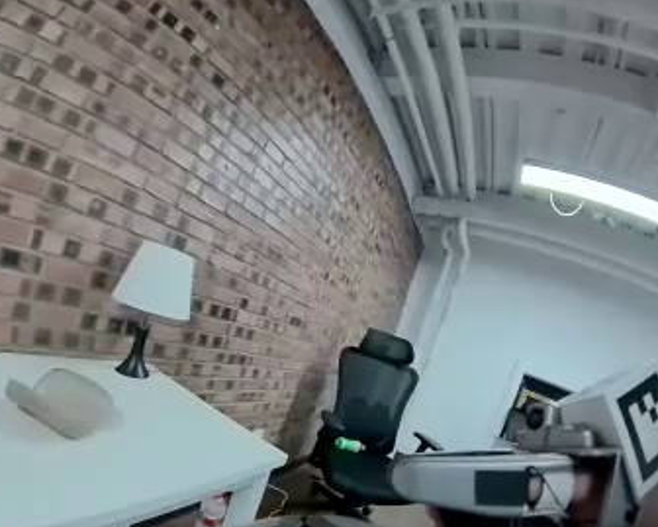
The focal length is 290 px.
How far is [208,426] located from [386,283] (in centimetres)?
218.4

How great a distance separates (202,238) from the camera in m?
0.970

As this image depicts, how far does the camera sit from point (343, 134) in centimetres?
162.9

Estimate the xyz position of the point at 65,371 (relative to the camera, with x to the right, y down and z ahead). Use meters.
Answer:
(-0.477, 0.160, 0.388)

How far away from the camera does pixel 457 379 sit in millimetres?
2628

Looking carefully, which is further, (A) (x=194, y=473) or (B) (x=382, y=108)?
(B) (x=382, y=108)

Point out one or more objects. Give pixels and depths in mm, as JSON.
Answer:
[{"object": "case", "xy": [63, 404], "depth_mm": 337}]

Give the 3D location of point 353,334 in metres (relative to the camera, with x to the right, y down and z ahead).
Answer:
(0.190, 0.516, 2.173)

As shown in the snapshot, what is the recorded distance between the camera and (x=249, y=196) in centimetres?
113.3

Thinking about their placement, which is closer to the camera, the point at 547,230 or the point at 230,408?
the point at 230,408

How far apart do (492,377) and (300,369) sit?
2016 mm

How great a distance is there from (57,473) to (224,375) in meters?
0.919

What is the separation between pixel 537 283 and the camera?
273.0 cm

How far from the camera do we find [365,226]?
2.012 m

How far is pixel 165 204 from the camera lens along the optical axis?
2.760 feet

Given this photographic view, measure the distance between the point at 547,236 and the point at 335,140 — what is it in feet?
6.501

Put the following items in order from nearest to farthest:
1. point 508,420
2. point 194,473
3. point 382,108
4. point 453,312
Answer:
point 194,473 < point 382,108 < point 508,420 < point 453,312

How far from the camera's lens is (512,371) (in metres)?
2.491
